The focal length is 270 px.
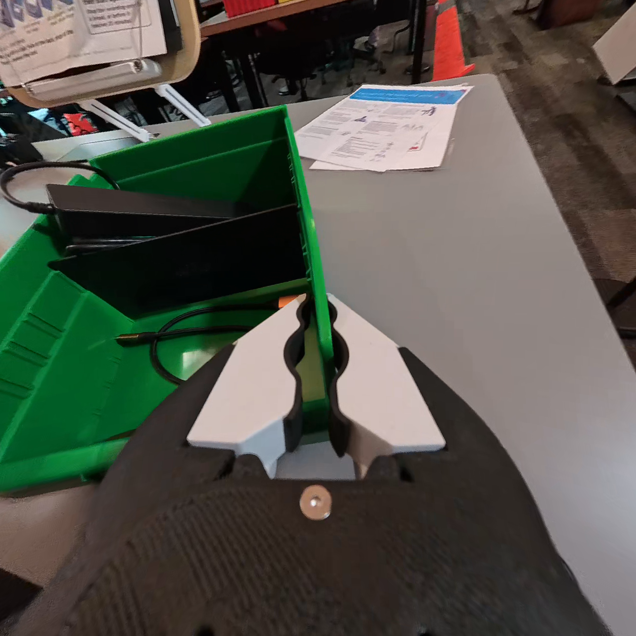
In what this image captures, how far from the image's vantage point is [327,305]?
0.381 ft

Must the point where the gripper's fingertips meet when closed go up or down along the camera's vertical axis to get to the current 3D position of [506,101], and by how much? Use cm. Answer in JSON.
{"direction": "up", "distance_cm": 31.1}

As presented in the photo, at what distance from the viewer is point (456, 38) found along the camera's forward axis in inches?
82.67

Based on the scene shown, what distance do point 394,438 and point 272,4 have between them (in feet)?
6.40

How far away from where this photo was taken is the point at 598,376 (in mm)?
167

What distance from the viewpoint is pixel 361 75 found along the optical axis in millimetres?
2884

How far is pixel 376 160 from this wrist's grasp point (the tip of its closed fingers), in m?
0.31

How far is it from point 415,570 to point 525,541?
23 mm

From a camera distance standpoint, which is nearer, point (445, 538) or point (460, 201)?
point (445, 538)

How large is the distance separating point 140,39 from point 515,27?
14.599 feet

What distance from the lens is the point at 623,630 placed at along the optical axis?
0.364 feet

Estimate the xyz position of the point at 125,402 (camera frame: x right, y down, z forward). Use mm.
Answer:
(-152, 67, 210)

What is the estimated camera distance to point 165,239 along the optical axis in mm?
196

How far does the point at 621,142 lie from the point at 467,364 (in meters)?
2.19

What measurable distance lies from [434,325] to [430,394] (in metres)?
0.15

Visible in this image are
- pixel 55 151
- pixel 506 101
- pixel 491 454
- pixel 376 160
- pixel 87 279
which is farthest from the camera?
pixel 55 151

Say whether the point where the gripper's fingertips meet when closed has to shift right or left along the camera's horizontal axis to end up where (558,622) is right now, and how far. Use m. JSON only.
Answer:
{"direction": "right", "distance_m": 0.034}

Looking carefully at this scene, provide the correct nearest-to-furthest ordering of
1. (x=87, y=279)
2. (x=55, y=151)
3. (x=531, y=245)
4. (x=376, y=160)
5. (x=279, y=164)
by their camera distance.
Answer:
(x=87, y=279)
(x=531, y=245)
(x=279, y=164)
(x=376, y=160)
(x=55, y=151)

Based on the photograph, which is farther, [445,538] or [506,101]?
[506,101]

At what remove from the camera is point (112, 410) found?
0.681 feet

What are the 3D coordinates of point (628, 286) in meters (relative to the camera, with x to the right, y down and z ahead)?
(0.976, -0.100, 0.840)

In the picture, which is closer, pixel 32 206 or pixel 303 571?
pixel 303 571

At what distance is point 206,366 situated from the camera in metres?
0.09

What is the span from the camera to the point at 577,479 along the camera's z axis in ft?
0.46

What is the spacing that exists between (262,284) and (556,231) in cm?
27.0

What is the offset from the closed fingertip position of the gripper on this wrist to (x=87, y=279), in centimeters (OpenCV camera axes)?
(-18.5, -1.6, 6.1)

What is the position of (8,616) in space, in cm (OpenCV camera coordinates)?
(-17.4, 16.8, 15.0)
